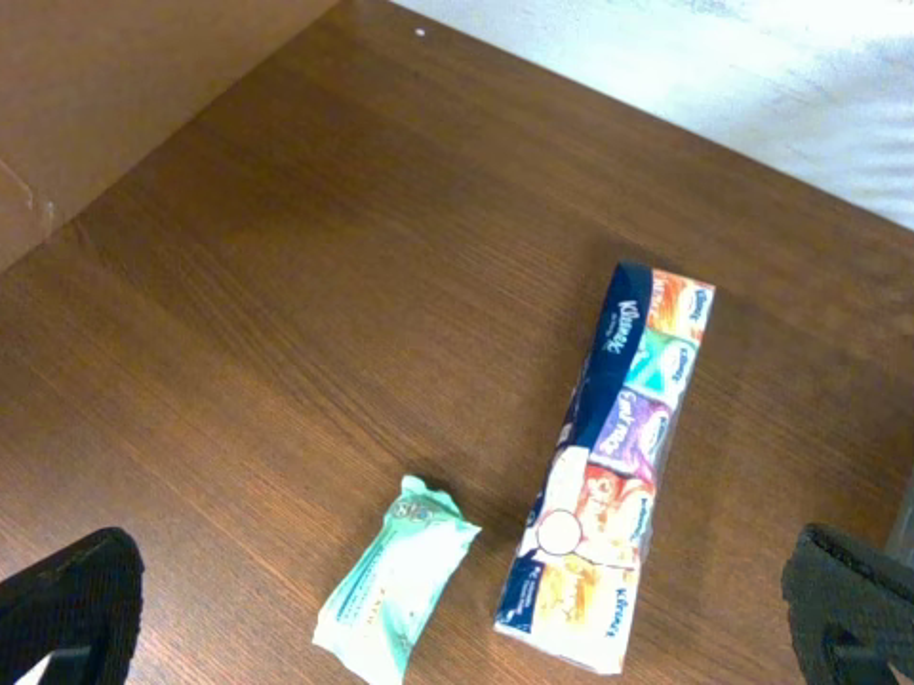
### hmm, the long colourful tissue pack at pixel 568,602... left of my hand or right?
Right

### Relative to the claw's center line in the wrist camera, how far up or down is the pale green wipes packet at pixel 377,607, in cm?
23.4 cm down

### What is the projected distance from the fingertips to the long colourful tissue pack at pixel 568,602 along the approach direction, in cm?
17.9 cm

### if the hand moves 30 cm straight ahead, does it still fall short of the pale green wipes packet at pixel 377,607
No

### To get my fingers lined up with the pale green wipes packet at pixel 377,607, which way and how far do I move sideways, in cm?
6.6 cm left

